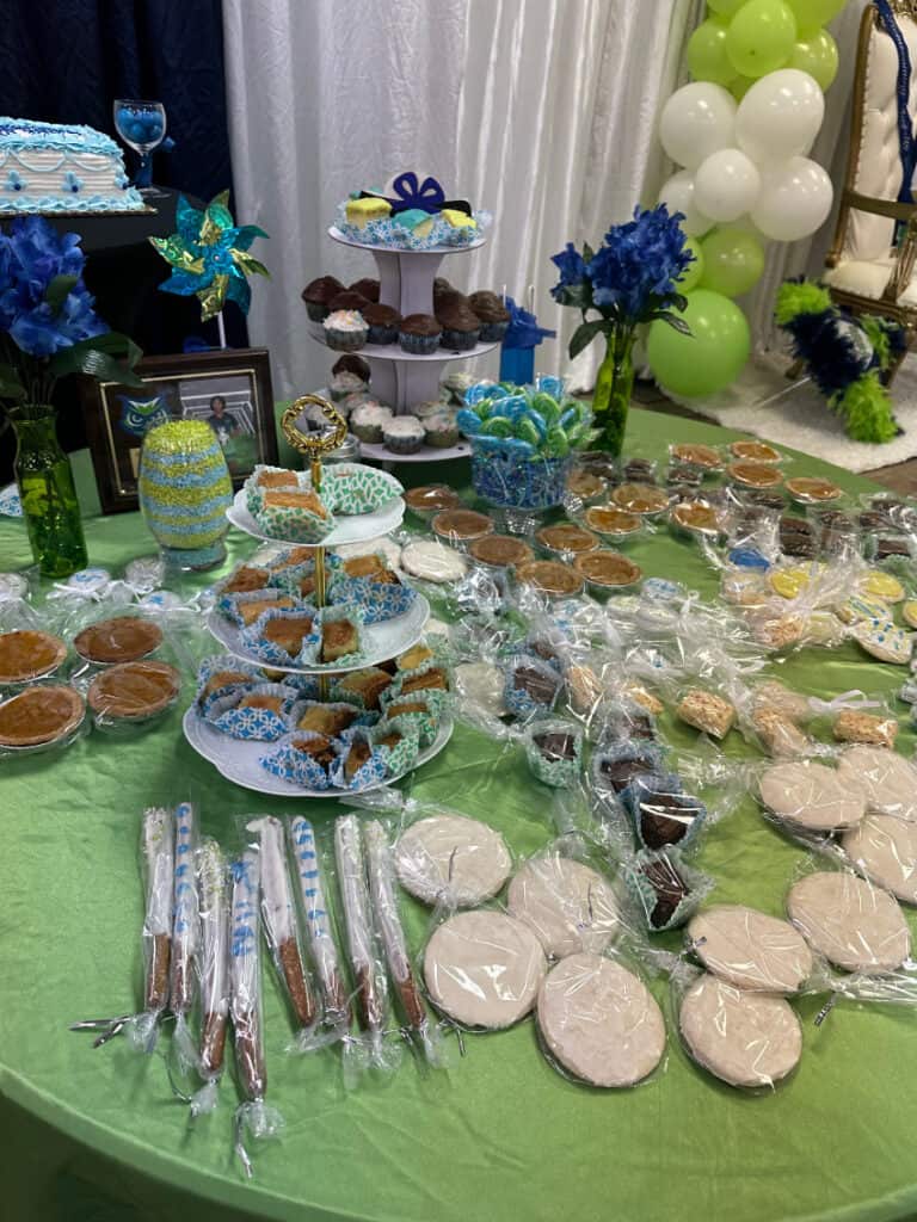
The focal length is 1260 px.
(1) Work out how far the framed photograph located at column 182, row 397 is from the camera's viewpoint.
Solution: about 168 cm
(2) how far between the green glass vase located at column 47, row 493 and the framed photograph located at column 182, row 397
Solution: about 25 cm
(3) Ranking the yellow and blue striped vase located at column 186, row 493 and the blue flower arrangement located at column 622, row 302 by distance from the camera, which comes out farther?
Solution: the blue flower arrangement
